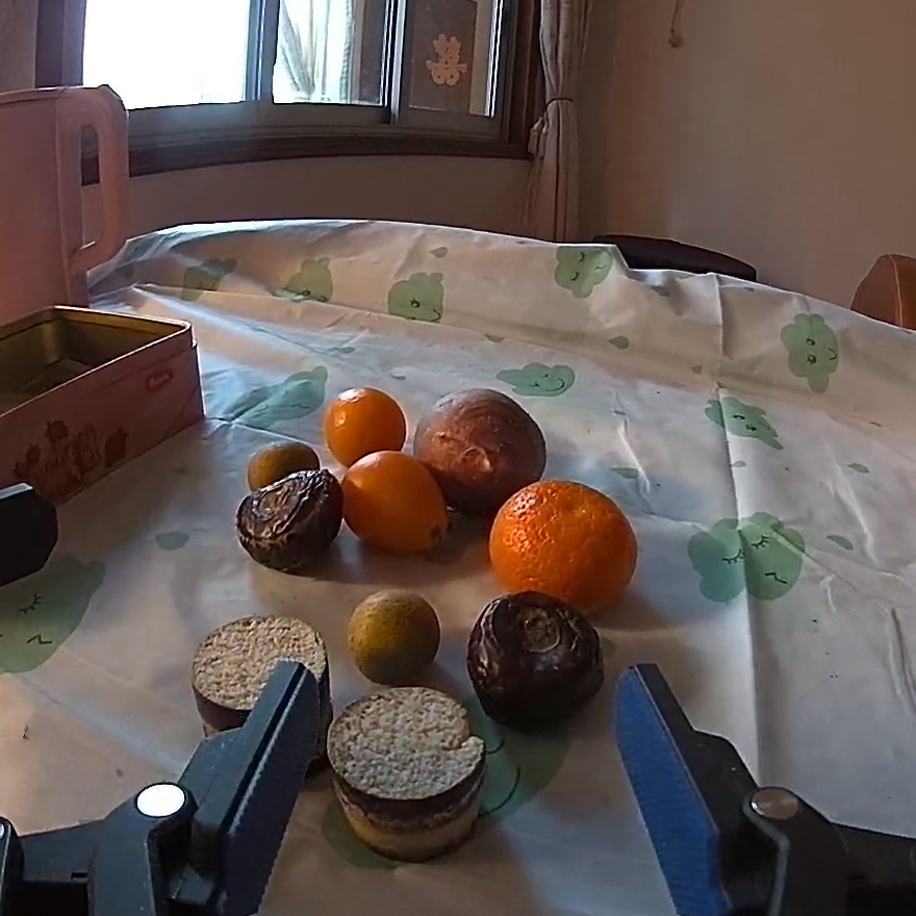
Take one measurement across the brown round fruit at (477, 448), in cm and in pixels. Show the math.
Actual size ≈ 4.1 cm
Opposite edges: (436, 480), (526, 411)
Apparent size = sqrt((526 - 436)^2 + (480 - 411)^2) = 113 px
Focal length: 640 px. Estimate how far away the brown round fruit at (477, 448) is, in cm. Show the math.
Depth = focal length * actual size / apparent size = 640 * 4.1 / 113 = 23.2 cm
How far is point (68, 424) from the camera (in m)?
0.229
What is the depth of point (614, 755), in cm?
15.4
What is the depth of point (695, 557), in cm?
22.7
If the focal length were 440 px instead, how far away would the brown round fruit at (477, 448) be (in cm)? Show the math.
Depth = focal length * actual size / apparent size = 440 * 4.1 / 113 = 16.0 cm
